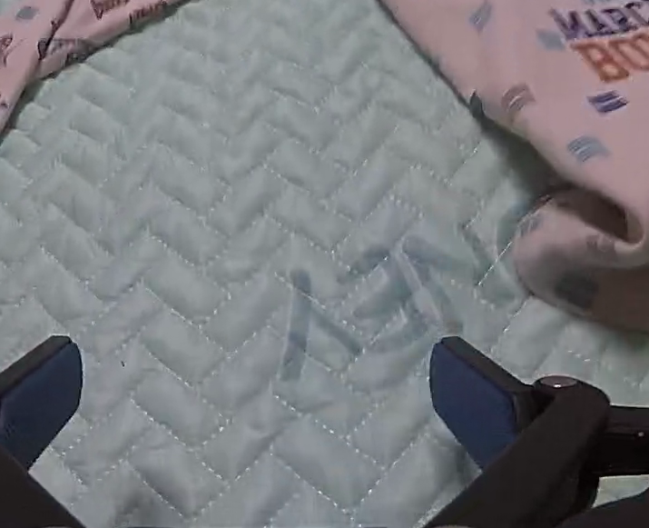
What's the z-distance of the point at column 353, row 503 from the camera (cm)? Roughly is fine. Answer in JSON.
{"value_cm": 18}
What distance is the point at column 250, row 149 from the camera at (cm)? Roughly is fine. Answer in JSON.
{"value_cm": 25}
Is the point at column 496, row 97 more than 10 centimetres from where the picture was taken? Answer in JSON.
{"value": true}
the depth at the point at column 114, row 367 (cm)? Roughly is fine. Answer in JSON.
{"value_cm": 21}
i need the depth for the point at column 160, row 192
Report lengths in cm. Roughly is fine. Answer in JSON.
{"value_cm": 25}
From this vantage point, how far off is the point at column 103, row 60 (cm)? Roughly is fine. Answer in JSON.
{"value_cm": 30}
